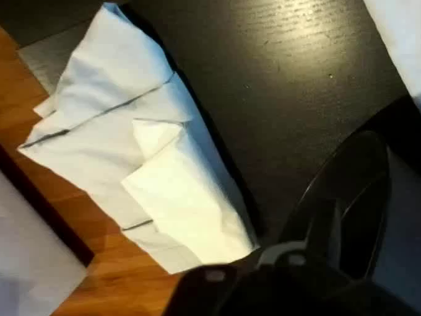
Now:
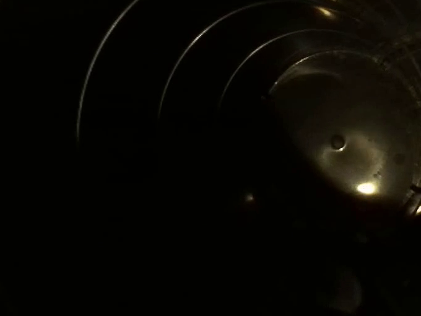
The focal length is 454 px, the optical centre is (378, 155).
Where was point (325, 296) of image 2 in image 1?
on the gripper
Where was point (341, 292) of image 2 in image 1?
on the gripper
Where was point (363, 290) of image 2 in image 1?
on the gripper
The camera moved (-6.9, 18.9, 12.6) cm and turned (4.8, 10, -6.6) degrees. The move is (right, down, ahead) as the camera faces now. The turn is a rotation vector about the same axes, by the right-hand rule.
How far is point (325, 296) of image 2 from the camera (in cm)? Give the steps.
Same point in image 1: it moves with the camera, so can't triangulate
Depth: about 10.0 cm
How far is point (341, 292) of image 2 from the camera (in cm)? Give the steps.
Same point in image 1: it moves with the camera, so can't triangulate
Depth: about 10.2 cm
